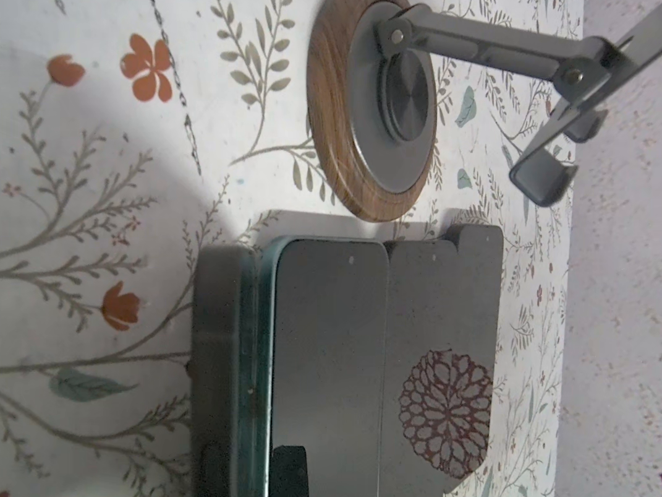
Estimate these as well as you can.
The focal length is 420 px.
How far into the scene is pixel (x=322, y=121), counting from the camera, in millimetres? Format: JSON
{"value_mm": 162}
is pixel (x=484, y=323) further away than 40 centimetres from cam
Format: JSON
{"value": false}
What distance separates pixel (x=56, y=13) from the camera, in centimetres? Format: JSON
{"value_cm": 8.8}
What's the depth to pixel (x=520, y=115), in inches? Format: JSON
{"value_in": 14.3}
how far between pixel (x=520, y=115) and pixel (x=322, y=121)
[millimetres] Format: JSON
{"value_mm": 249}
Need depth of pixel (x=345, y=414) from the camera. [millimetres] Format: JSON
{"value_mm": 169}
